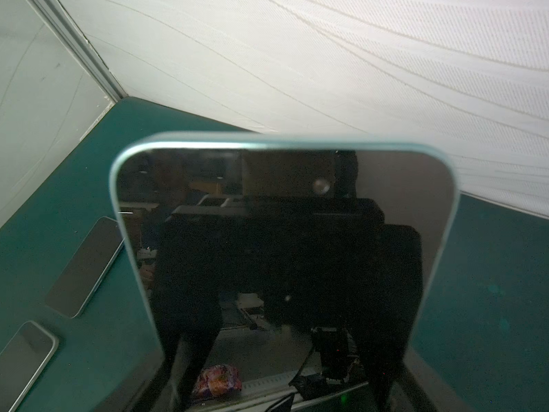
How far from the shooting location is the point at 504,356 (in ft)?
0.94

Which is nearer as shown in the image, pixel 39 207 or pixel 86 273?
pixel 86 273

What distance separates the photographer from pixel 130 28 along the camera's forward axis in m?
0.42

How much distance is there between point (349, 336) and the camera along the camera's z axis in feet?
0.19

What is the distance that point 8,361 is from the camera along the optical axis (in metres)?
0.35

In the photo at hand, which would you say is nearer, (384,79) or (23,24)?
(384,79)

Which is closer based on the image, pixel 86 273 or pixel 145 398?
pixel 145 398

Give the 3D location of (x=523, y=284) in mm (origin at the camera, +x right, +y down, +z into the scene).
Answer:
(353, 104, 318)

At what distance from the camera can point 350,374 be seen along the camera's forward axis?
2.47 inches

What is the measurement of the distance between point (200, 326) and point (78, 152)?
2.083ft

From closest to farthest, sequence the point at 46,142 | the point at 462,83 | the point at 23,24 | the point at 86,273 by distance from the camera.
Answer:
1. the point at 462,83
2. the point at 86,273
3. the point at 23,24
4. the point at 46,142

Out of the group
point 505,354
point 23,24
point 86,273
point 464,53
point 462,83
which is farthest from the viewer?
point 23,24

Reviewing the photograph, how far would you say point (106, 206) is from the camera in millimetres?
451

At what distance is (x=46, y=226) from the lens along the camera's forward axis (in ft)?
1.46

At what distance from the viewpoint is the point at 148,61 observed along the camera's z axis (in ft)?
1.55

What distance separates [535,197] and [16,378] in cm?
80.7

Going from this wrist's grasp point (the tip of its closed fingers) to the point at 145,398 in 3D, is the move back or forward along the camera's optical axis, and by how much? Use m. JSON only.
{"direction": "back", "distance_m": 0.039}

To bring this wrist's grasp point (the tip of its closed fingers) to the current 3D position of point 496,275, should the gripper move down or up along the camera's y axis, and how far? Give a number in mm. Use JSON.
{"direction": "down", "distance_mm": 47}

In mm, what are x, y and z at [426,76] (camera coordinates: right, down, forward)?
(188, -151, 275)

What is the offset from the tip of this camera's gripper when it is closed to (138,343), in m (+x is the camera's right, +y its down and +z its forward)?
(-0.196, 0.136, 0.246)

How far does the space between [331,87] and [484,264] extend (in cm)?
33.6

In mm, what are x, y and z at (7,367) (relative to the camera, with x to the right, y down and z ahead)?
(-378, 214, 347)

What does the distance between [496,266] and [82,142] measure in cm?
81.8

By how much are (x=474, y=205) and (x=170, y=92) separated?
25.05 inches

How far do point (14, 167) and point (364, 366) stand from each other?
2.305 ft

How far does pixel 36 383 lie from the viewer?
335 millimetres

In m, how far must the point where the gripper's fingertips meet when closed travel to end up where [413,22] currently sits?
0.31
